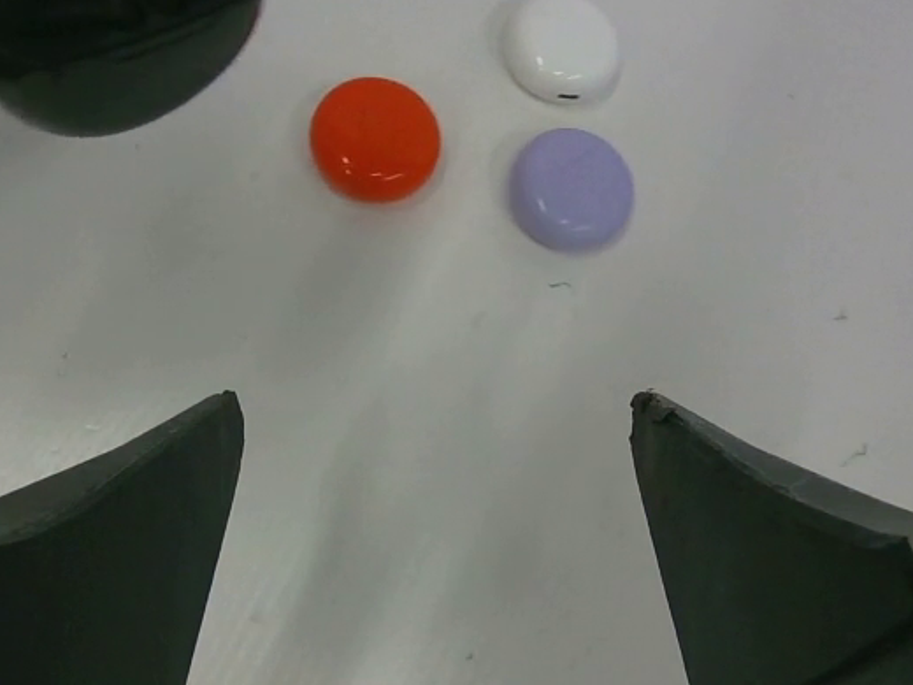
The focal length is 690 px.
(1) Left/right offset of the lilac disc at 571,181 with respect to the end effector? A rough figure will do.
Solution: 50 mm to the right
(2) Estimate how much forward motion is left before the fingertips draw level with the lilac disc at 571,181. A rough figure will do.
Solution: roughly 124 mm
